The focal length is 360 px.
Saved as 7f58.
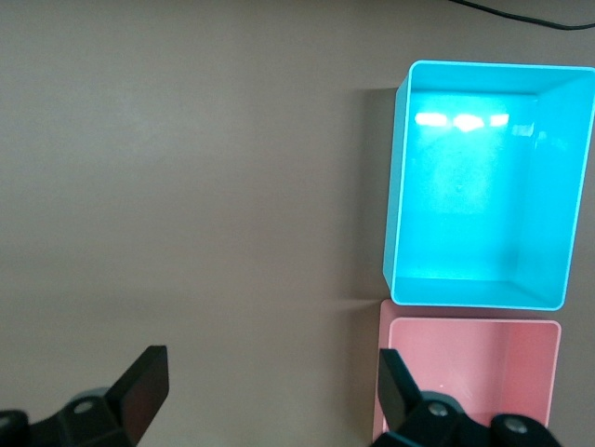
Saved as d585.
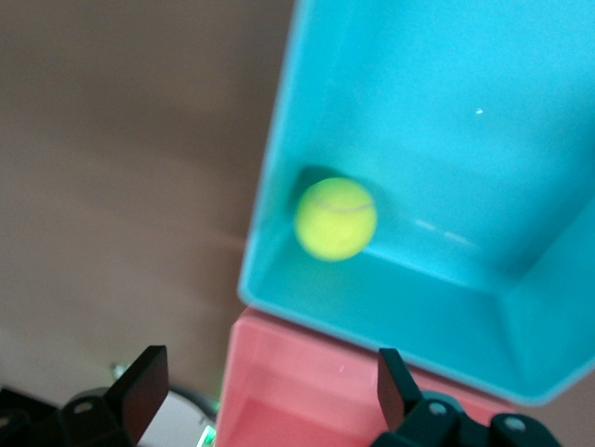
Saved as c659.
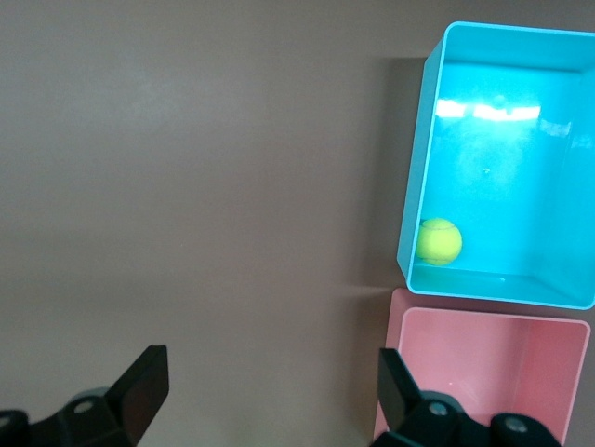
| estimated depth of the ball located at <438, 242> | 49.0cm. |
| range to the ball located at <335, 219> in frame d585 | 26.6cm. |
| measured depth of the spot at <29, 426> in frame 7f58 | 10.5cm. |
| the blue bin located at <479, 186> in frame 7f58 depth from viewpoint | 56.9cm. |
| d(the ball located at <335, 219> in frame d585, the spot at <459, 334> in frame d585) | 14.3cm. |
